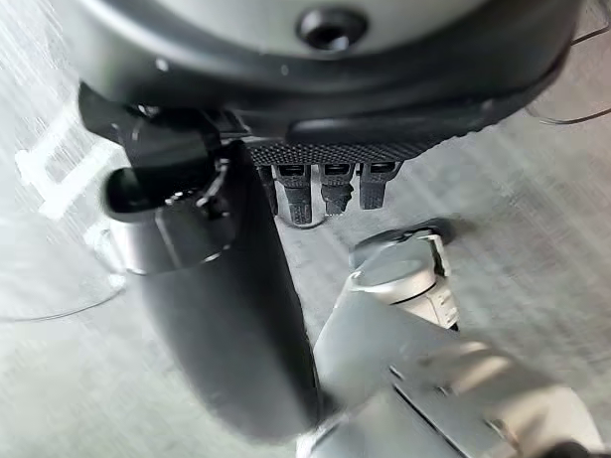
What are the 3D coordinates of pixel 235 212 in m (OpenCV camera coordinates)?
(-0.015, -0.004, 0.063)

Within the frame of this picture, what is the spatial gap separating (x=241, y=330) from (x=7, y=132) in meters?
0.92

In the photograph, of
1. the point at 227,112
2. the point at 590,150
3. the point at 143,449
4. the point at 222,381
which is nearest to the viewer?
the point at 227,112

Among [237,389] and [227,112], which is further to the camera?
[237,389]

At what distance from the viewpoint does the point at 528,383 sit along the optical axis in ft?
0.51

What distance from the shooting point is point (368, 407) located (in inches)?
6.55

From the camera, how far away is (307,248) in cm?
59.4

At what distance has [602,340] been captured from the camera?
53.8 centimetres

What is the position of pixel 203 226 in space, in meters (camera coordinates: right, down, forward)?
(-0.021, -0.001, 0.060)

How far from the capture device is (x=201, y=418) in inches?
26.28

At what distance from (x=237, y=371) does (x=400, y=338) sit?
7.09 inches

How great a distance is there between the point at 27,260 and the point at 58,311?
13.9 centimetres

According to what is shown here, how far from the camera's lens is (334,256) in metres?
0.59

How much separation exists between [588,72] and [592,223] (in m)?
0.26

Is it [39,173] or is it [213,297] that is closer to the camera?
[213,297]

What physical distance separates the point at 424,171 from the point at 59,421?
3.420ft

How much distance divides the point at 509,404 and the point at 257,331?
5.76 inches

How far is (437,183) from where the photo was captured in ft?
1.81

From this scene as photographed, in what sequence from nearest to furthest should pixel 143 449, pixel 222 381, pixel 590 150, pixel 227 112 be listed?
pixel 227 112, pixel 222 381, pixel 590 150, pixel 143 449

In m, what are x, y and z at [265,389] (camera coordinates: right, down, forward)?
(-0.011, 0.045, 0.082)

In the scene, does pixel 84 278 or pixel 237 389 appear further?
pixel 84 278

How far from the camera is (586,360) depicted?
54.4cm

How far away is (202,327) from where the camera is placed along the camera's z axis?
69mm
